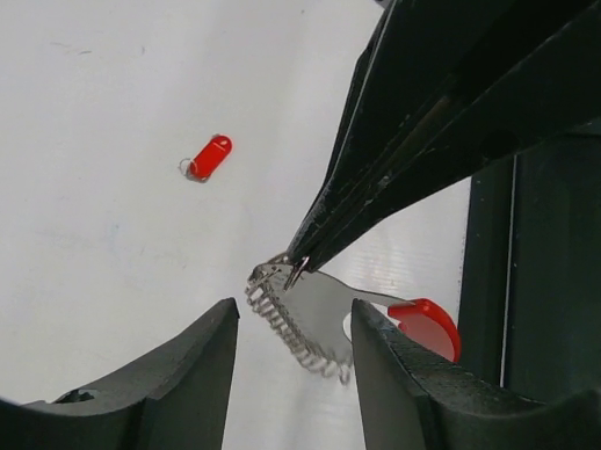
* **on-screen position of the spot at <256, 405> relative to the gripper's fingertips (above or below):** below
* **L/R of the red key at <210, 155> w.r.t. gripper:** left
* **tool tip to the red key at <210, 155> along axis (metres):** 0.253
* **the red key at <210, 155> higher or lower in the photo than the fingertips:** higher
